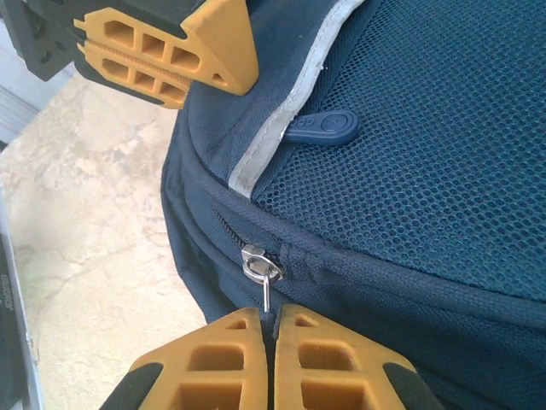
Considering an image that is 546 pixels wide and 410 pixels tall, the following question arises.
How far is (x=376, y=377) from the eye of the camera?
0.194ft

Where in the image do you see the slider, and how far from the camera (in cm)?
(258,263), 9.0 cm

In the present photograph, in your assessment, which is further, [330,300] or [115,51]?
[115,51]

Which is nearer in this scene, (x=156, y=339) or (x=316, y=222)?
(x=316, y=222)

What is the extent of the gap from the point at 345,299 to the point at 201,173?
58mm

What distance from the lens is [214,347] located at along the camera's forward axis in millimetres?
72

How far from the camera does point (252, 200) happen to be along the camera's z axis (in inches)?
3.77

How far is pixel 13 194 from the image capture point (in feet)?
1.267

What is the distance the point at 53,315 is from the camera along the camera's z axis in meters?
0.264

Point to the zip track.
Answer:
[223,229]

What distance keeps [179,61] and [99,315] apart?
197mm

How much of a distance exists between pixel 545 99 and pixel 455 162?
30 millimetres

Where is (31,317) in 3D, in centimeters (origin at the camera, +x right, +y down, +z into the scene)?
(-19.8, 9.4, 27.5)

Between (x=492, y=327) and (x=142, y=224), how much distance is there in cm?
24.3

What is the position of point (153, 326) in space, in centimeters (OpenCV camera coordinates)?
(-7.6, 8.0, 21.5)

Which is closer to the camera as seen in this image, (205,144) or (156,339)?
(205,144)

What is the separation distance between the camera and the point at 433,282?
0.231ft

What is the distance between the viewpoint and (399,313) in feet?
0.256

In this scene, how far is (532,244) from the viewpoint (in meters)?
0.068
